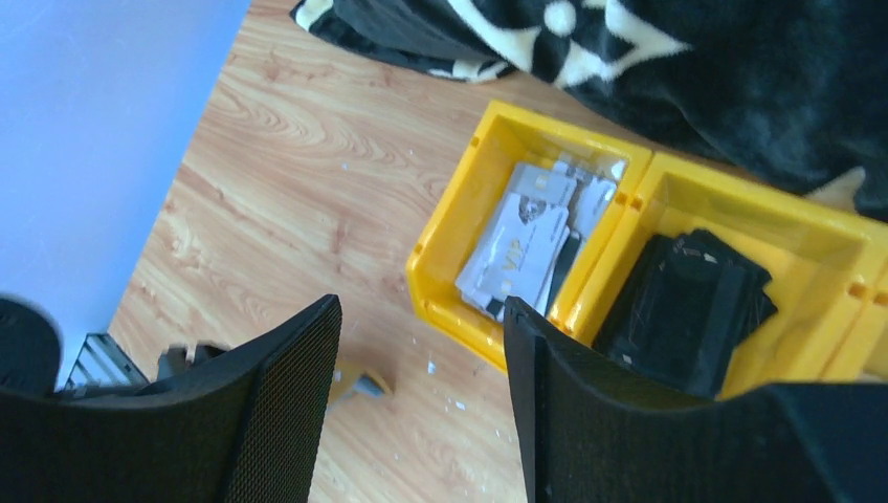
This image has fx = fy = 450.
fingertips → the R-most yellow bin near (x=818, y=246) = 25cm
